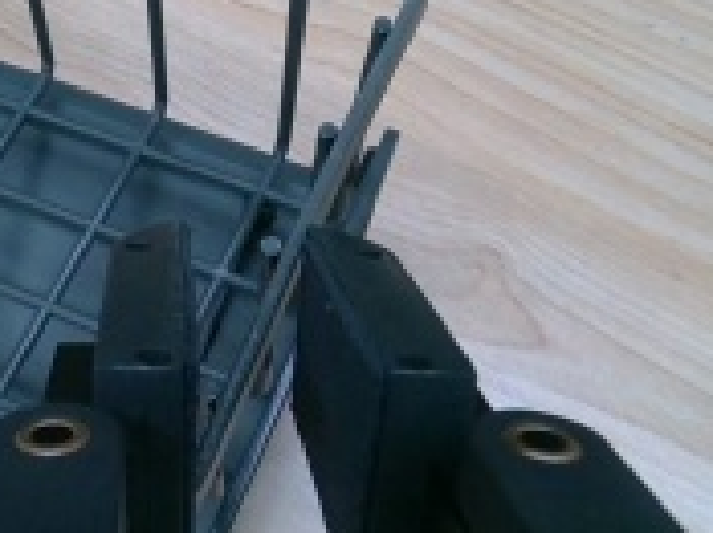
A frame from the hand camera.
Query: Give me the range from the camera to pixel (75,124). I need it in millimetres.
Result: around 205 millimetres
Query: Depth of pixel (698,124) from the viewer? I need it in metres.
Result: around 0.255 metres
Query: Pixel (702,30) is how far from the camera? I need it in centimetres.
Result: around 27.1 centimetres
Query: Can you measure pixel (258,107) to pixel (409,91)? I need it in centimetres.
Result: around 4.1 centimetres
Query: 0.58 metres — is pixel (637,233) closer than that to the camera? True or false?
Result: true
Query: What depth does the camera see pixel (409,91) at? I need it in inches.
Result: around 9.8 inches
